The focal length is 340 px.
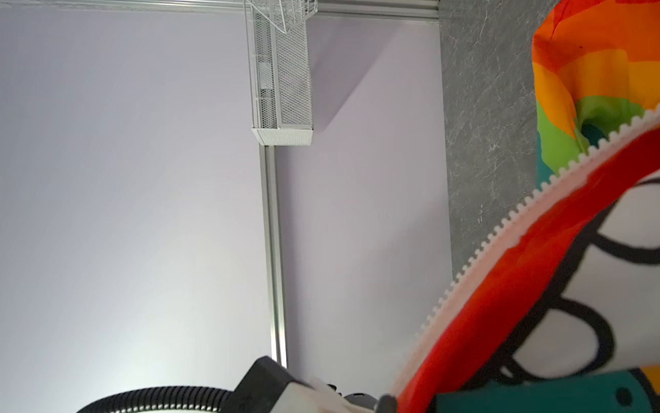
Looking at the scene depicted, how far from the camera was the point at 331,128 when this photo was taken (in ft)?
2.551

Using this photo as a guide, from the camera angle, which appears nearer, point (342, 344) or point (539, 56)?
point (539, 56)

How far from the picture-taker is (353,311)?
2.496 feet

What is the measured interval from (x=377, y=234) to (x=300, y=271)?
0.183 m

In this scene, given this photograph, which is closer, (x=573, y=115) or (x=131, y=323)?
(x=573, y=115)

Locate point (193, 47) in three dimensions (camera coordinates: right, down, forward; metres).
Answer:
(-0.269, -0.305, 0.788)

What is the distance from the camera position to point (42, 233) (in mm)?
779

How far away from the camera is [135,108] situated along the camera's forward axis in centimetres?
78.5

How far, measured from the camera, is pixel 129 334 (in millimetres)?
772

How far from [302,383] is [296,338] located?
66.6 cm

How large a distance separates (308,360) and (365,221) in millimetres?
309

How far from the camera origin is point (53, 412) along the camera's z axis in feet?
2.524

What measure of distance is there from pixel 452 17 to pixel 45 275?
0.913 metres

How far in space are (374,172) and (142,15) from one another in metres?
0.547

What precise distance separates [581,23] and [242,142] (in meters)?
0.649

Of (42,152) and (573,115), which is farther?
(42,152)

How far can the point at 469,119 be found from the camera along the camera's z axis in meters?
0.592

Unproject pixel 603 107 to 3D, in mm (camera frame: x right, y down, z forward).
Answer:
(238, -82, 261)

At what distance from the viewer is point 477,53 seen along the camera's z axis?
21.47 inches

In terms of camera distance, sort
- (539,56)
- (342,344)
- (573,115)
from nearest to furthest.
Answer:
(573,115) < (539,56) < (342,344)

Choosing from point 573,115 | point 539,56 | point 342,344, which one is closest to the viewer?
point 573,115

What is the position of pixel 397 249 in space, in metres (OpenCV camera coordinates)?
(0.160, 0.092, 0.764)

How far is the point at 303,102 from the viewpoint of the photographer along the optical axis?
0.621m
